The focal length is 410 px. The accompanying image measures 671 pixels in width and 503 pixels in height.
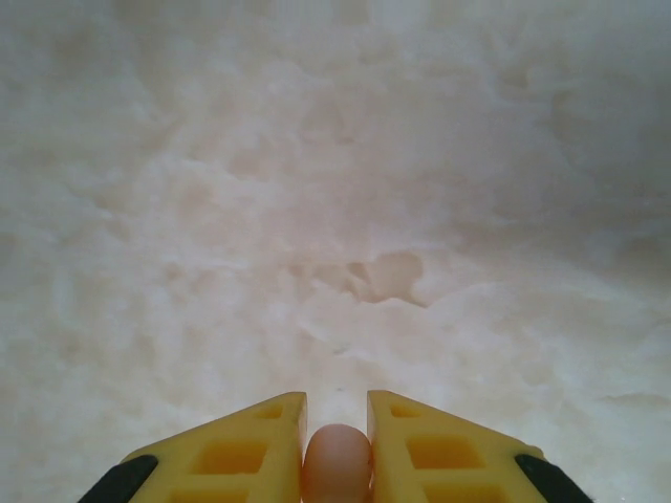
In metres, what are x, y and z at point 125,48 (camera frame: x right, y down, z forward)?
(-0.159, -0.157, 0.309)

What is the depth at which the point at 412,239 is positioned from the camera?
0.20 m

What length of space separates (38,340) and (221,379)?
0.19 metres

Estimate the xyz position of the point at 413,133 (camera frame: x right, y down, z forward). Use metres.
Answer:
(0.039, -0.062, 0.207)

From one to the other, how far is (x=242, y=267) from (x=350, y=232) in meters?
0.07

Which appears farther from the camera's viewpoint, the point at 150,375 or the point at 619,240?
the point at 150,375

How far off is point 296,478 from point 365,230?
15.5 cm

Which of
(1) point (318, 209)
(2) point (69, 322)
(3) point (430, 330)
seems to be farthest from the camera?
(2) point (69, 322)

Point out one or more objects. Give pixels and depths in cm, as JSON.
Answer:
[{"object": "held bud", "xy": [338, 466], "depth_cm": 7.7}]

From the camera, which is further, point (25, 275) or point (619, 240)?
point (25, 275)

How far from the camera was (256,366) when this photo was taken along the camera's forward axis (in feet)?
0.78

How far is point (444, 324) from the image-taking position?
0.637 ft

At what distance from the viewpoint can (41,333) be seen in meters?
0.33

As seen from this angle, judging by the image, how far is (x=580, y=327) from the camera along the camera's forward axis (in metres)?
0.17

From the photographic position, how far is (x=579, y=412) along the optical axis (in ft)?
0.55

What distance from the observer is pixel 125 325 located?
28.8cm

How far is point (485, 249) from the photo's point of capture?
0.19m
